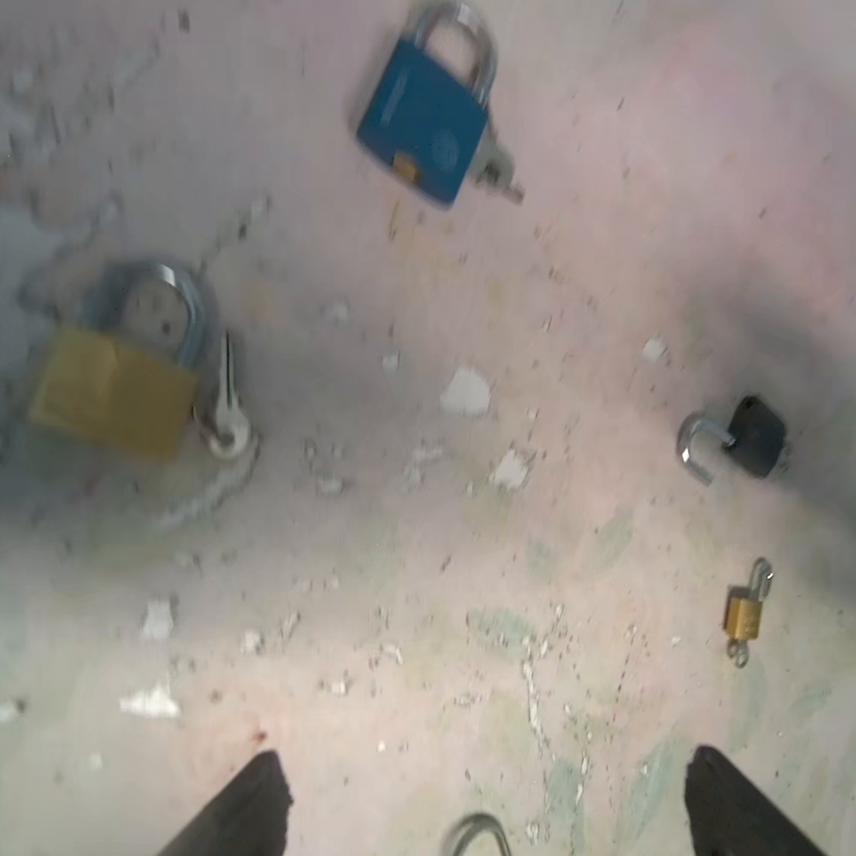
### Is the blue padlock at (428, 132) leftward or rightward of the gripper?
Left

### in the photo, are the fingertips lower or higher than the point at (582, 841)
Higher

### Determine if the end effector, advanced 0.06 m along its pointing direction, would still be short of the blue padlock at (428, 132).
Yep

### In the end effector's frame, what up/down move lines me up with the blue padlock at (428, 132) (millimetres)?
Up: 112 mm

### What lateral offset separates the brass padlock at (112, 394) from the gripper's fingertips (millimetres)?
Left: 101 mm

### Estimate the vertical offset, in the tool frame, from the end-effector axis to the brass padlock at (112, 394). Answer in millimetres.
Up: 46 mm

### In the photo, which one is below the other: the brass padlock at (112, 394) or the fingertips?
The fingertips

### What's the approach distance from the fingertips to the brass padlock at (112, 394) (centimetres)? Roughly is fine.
7 cm

